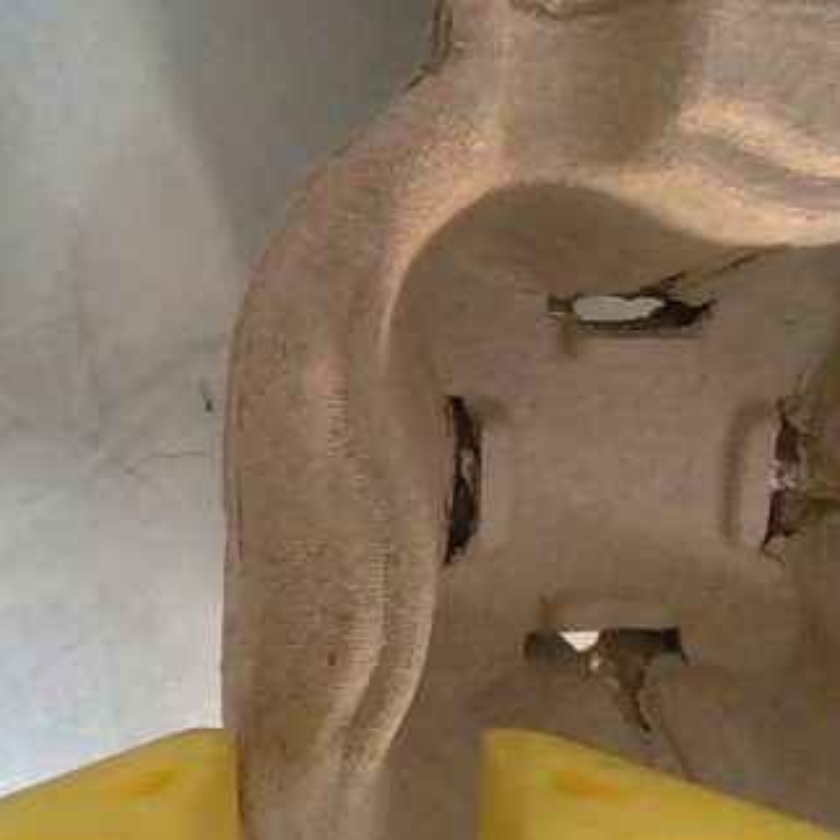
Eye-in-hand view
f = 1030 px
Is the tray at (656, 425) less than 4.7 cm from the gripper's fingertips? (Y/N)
N.
